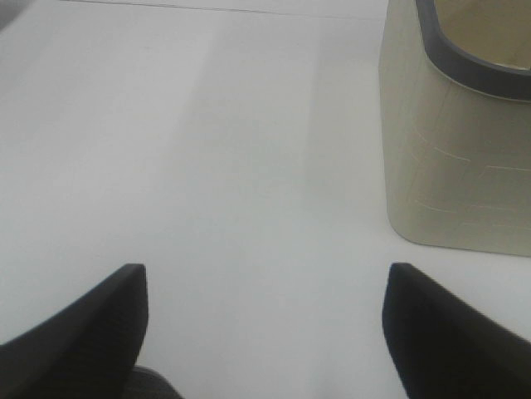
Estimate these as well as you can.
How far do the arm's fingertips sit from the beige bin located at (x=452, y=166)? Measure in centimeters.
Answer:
Around 23 cm, I'd say.
